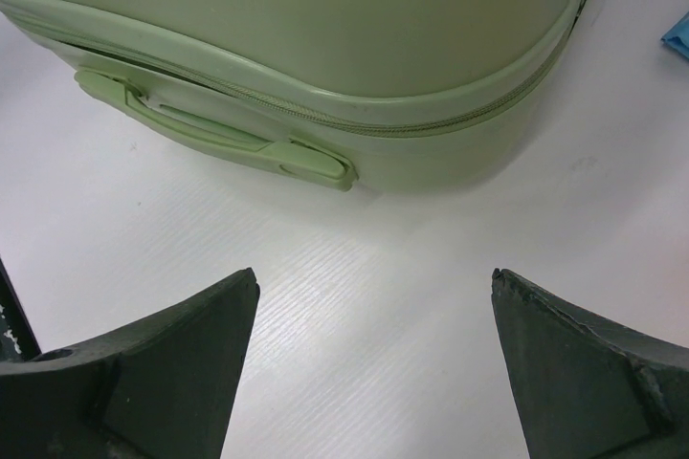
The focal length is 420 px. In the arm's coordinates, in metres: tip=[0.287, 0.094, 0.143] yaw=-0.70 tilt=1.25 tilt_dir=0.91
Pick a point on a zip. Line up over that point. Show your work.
Zip: at (403, 131)
Going straight down, the gripper lands at: (402, 327)
Gap right in the image ≈ 0.012 m
Gap up in the image ≈ 0.071 m
Image right, in the arm's axes = (cos(yaw), sin(yaw)) = (cos(-0.70), sin(-0.70)) = (0.765, -0.644)
Image up, in the arm's axes = (-sin(yaw), cos(yaw)) = (0.644, 0.765)
Move = gap right × image right + gap up × image up = 0.012 × (0.765, -0.644) + 0.071 × (0.644, 0.765) = (0.055, 0.047) m
Target = tip + move = (0.287, 0.094) + (0.055, 0.047) = (0.342, 0.141) m
Length of the move = √(0.055² + 0.047²) = 0.072 m
Lined up before the move (within 0.02 m)? 0.072 ≥ 0.02, so no
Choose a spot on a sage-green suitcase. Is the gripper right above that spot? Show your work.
Sage-green suitcase: at (329, 91)
Going straight down, the gripper lands at: (402, 327)
Gap right in the image ≈ -0.017 m
Gap up in the image ≈ 0.081 m
Image right, in the arm's axes = (cos(yaw), sin(yaw)) = (cos(-0.70), sin(-0.70)) = (0.765, -0.644)
Image up, in the arm's axes = (-sin(yaw), cos(yaw)) = (0.644, 0.765)
Move = gap right × image right + gap up × image up = -0.017 × (0.765, -0.644) + 0.081 × (0.644, 0.765) = (0.039, 0.073) m
Target = tip + move = (0.287, 0.094) + (0.039, 0.073) = (0.326, 0.167) m
Length of the move = √(0.039² + 0.073²) = 0.083 m
Lined up (within 0.02 m)? 0.083 ≥ 0.02, so no
